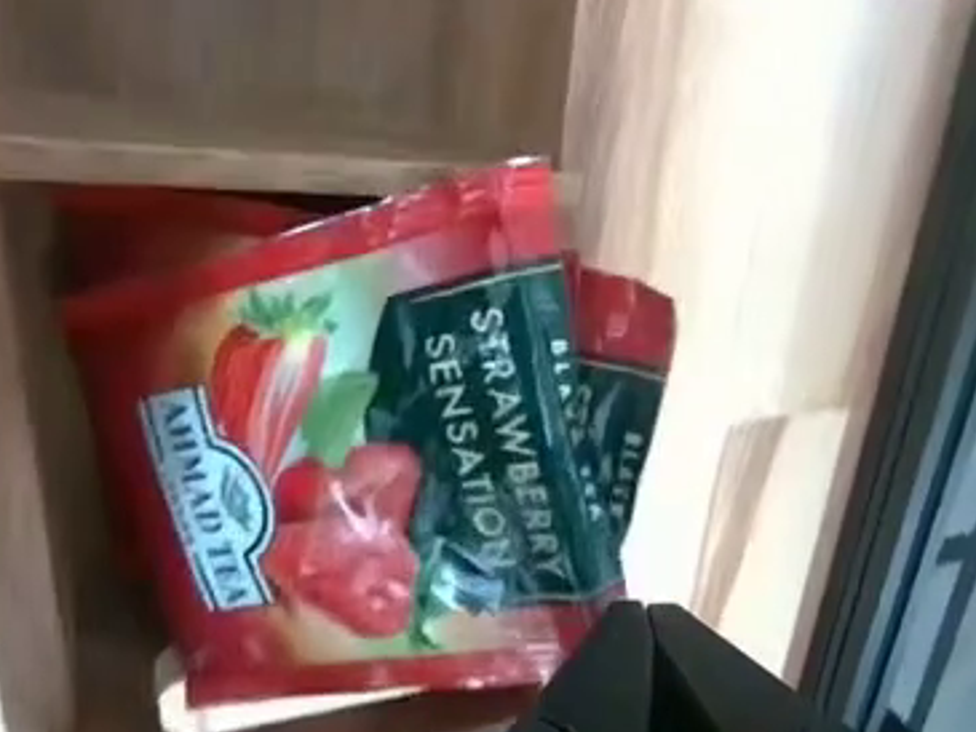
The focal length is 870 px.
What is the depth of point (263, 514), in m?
0.12
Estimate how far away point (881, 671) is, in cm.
27.4
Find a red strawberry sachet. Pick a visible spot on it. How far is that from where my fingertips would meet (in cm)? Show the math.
Where the fingertips would meet: pixel (646, 630), depth ≈ 10.9 cm
Red strawberry sachet: pixel (324, 372), depth ≈ 11.2 cm
Forward = object depth - fingertip depth = 11.2 - 10.9 = 0.3 cm
Right of the fingertips ≈ -4.1 cm
Down from the fingertips ≈ -3.3 cm
Total distance = sqrt(forward^2 + right^2 + down^2) = sqrt(0.3^2 + (-4.1)^2 + (-3.3)^2) = 5.3 cm
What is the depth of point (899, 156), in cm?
20.4
